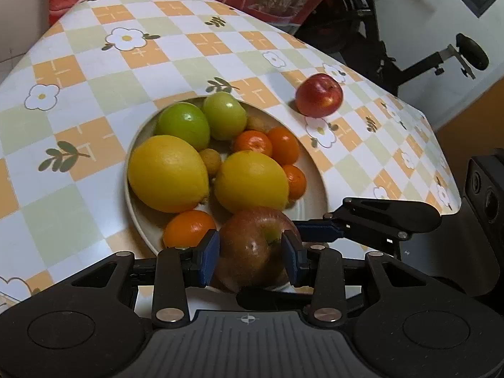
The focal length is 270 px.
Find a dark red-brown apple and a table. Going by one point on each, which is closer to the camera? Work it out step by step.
Dark red-brown apple: pixel (254, 250), depth ≈ 14.9 cm
Table: pixel (75, 85), depth ≈ 22.8 cm
Depths: 14.9 < 22.8
Answer: dark red-brown apple
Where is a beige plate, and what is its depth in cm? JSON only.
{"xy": [316, 174], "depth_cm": 28.2}
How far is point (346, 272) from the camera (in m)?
0.095
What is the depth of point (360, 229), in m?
0.184
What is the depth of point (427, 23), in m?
1.088
